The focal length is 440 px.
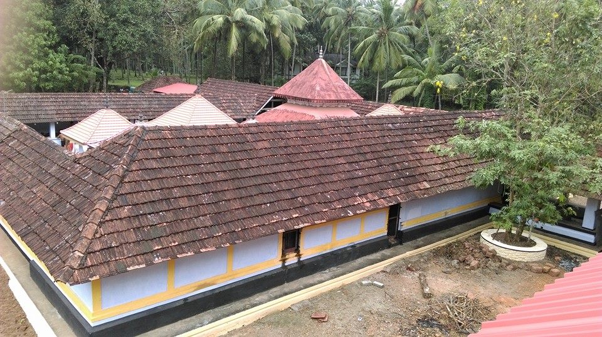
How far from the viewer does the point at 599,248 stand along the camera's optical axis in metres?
12.0

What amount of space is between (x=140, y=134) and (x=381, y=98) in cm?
3445

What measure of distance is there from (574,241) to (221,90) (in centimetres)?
1937

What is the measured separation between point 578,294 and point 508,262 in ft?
24.5

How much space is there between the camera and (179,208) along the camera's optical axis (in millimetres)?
7703

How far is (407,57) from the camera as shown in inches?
1236

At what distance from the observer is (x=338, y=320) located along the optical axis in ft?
27.3

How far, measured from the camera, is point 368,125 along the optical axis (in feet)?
39.9

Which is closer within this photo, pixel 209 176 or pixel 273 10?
pixel 209 176

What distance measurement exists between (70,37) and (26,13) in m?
4.83

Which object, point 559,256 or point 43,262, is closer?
point 43,262

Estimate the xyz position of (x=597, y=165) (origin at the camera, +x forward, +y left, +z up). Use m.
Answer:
(10.02, -6.78, 0.08)

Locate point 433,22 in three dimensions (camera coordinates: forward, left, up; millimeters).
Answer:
(29703, -8981, 9915)

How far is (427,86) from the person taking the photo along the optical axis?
98.2 feet

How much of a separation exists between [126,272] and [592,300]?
609 centimetres

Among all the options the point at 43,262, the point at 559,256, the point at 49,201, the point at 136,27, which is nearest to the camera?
the point at 43,262

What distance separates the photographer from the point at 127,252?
6.75m

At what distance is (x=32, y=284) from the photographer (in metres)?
8.87

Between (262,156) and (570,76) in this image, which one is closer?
(262,156)

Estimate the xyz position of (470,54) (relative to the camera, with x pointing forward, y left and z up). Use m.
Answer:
(14.01, -5.42, 3.63)

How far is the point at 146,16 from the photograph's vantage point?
3016 cm

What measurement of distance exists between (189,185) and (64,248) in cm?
230

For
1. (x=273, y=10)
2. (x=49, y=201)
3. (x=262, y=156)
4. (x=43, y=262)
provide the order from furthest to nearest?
(x=273, y=10), (x=262, y=156), (x=49, y=201), (x=43, y=262)
